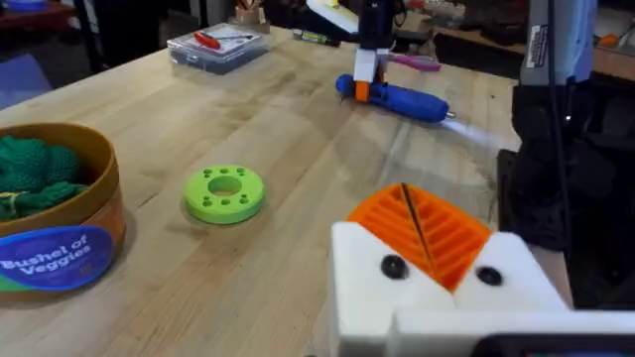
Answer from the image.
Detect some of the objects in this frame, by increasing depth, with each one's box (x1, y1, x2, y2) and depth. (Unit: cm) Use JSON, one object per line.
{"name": "brown basket", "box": [0, 123, 125, 299], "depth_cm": 28.3}
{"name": "green plastic disc", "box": [185, 165, 264, 224], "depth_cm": 42.0}
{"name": "clear plastic box", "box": [168, 23, 268, 74], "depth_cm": 71.2}
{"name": "pink plastic object", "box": [389, 54, 441, 71], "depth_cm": 85.7}
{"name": "pencil holder", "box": [235, 6, 261, 25], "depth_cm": 90.3}
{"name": "green marker", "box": [293, 29, 340, 48], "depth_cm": 95.3}

